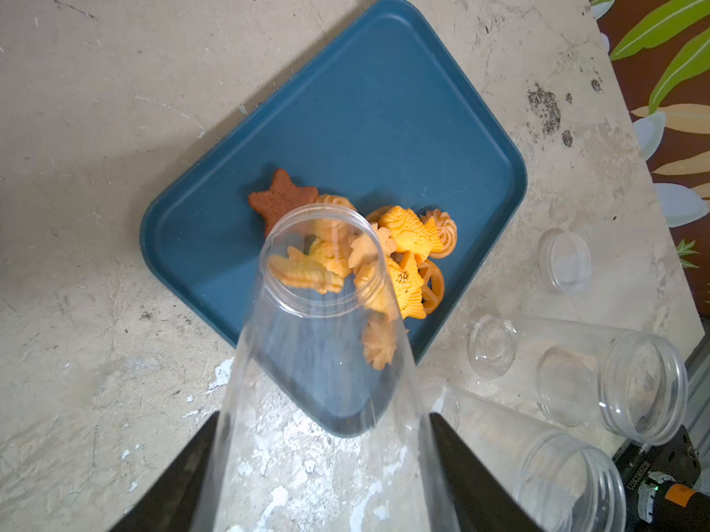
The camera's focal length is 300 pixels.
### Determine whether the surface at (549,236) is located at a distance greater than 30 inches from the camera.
no

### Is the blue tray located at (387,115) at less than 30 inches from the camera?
yes

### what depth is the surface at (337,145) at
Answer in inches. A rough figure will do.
~10 inches

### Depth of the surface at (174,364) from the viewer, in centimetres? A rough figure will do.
~19 centimetres

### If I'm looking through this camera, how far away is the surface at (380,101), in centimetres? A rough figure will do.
~27 centimetres

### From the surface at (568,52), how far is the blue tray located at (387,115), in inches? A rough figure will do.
~11 inches

